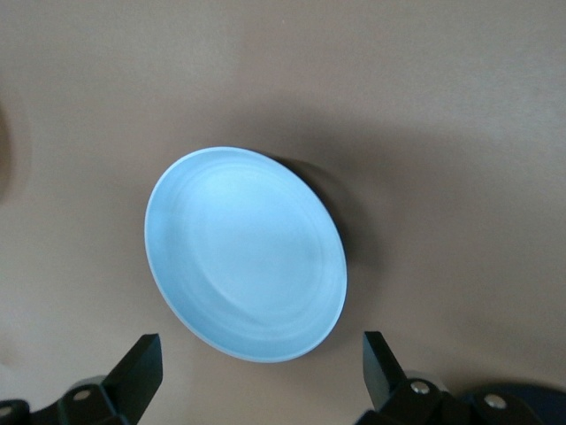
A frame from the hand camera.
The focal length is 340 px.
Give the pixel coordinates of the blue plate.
(246, 253)
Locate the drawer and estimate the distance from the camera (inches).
I can't tell, because I don't see any drawer.
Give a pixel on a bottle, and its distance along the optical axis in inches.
I can't find the bottle in this picture.
